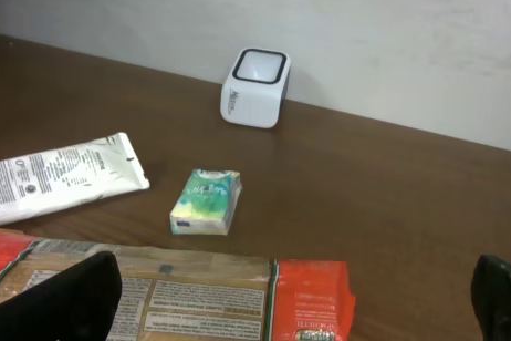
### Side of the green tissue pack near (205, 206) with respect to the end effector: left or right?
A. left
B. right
A

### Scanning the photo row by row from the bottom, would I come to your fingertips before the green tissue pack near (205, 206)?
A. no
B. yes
B

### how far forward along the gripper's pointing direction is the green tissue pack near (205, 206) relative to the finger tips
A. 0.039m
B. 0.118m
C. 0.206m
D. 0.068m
C

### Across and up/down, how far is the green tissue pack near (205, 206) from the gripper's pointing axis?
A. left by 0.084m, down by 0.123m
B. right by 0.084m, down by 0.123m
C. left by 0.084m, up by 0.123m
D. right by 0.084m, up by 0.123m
A

